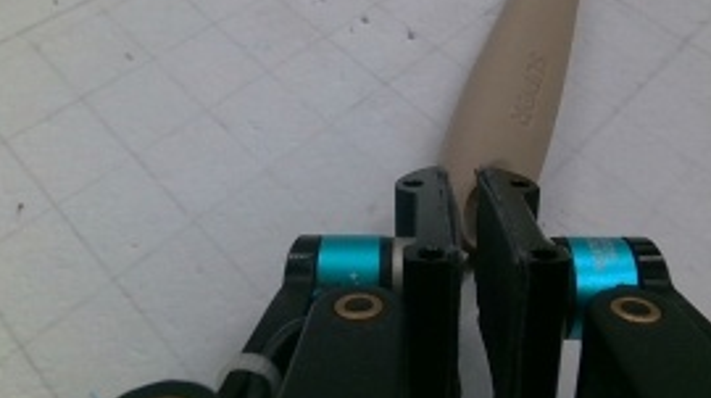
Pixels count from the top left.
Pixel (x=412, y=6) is 0.0 cm above the table.
